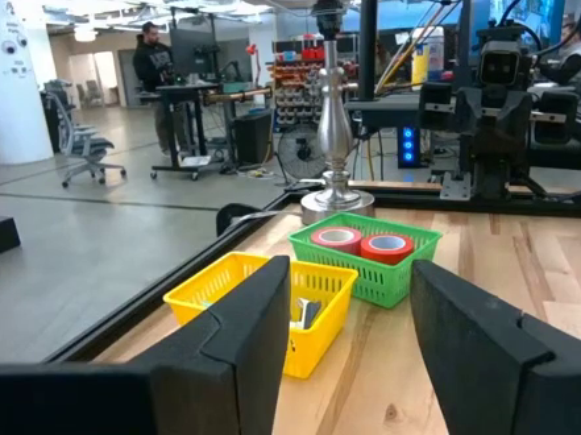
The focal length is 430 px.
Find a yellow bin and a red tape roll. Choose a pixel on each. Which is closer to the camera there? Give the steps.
Yellow bin: at (322, 282), depth ≈ 44.9 cm
Red tape roll: at (385, 248), depth ≈ 49.6 cm
Comparison: 44.9 < 49.6
Closer: yellow bin
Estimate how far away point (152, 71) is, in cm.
417.2
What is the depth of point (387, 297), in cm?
45.7
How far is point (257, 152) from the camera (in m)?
3.966
